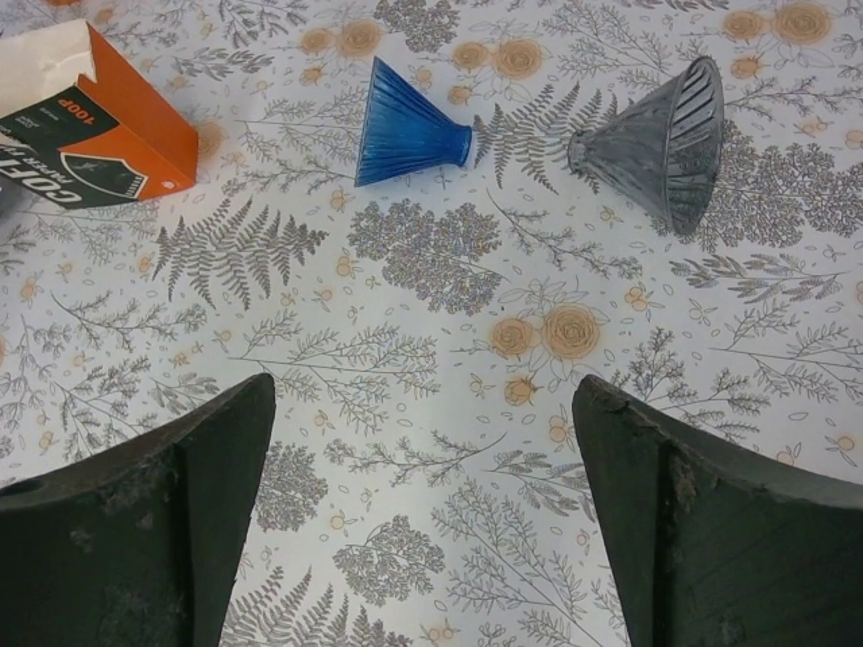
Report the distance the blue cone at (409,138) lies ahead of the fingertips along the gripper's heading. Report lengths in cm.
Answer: In the gripper's forward direction, the gap from the tips to the blue cone at (409,138) measures 28.1 centimetres.
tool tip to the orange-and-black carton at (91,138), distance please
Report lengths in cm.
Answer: The Euclidean distance from the gripper fingertips to the orange-and-black carton at (91,138) is 37.1 centimetres.
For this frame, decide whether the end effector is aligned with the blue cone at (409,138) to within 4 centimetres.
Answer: no
